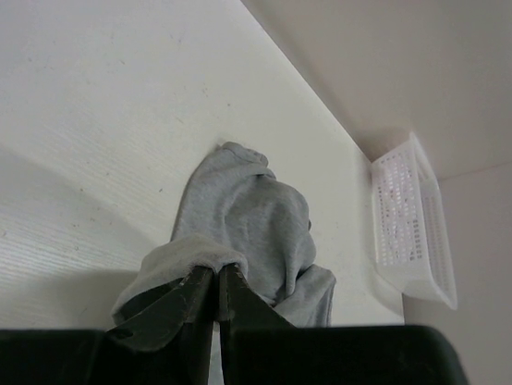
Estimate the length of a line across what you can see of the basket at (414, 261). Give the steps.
Physical span ≈ 33.1 cm
Opposite edges: (395, 148), (419, 298)
Apparent span = √((419 - 395)² + (298 - 148)²) = 152 px
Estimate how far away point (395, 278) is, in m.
0.730
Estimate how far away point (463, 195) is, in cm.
88.2
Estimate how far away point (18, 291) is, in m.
0.228
